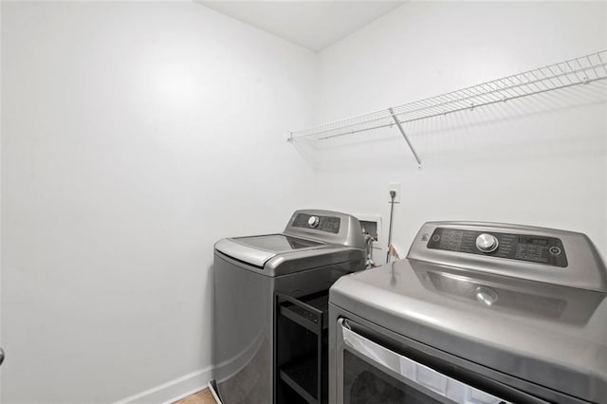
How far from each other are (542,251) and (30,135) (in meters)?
2.03

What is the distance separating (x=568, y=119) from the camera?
3.50 ft

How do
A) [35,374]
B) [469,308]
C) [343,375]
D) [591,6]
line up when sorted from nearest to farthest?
[469,308]
[343,375]
[591,6]
[35,374]

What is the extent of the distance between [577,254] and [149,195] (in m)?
1.79

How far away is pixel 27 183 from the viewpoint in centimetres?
117

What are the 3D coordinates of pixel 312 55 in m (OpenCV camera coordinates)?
(0.07, -1.16, 2.17)

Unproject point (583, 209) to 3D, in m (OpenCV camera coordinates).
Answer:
(1.05, 0.03, 1.03)

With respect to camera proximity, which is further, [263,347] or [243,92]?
[243,92]

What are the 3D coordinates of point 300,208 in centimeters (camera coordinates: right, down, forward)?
(-3, 5, 211)

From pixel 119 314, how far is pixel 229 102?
1328mm

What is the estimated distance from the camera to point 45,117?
1.20m

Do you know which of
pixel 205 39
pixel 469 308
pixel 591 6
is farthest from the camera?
pixel 205 39

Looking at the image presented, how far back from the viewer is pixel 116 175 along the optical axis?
137 centimetres

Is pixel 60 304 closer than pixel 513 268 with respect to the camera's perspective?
No

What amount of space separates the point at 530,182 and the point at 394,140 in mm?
696

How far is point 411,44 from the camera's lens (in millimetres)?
1563

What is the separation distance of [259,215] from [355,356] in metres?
1.24

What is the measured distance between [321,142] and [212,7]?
1.10 metres

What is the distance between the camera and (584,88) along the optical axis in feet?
3.37

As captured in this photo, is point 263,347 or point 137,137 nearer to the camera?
point 263,347

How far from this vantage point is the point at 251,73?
5.98 ft

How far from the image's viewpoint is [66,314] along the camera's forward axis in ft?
4.14

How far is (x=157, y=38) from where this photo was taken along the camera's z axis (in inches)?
58.1
